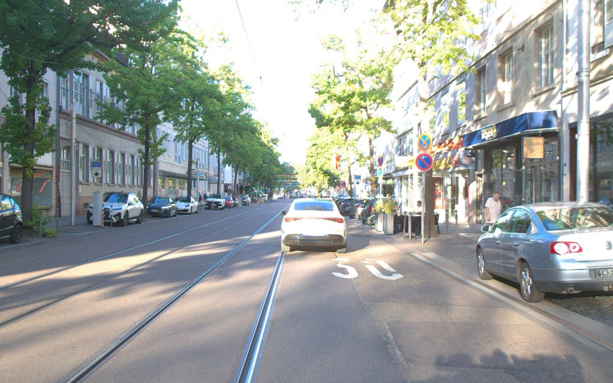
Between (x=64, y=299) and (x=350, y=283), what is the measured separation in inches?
186

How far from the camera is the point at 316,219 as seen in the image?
1605cm

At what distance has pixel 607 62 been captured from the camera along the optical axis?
17.7 meters

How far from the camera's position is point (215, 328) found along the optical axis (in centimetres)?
727

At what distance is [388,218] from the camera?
25.4 m

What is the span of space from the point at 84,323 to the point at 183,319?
1.20 m

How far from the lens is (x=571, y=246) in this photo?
29.6 ft

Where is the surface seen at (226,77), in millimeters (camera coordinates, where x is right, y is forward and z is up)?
(-7630, 59219, 10476)

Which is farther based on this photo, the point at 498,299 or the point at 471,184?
the point at 471,184

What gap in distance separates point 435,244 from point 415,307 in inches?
440

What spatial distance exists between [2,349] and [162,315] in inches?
84.7

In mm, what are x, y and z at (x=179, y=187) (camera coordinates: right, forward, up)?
(-14956, 72318, 416)

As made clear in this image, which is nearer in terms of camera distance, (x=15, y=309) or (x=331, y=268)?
(x=15, y=309)

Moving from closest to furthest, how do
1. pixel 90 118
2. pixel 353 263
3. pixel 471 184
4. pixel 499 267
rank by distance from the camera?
pixel 499 267 → pixel 353 263 → pixel 471 184 → pixel 90 118

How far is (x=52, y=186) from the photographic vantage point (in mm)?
35584

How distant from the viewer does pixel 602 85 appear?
57.4 ft

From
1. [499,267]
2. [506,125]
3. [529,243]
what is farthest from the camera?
[506,125]

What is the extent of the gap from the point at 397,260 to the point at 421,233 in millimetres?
8932

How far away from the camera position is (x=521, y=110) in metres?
21.4

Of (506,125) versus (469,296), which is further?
(506,125)

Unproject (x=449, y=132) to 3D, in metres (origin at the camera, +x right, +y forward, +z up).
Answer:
(8.30, 35.82, 3.29)

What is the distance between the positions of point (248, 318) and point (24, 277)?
6488 millimetres

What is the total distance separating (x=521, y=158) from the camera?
25.1m
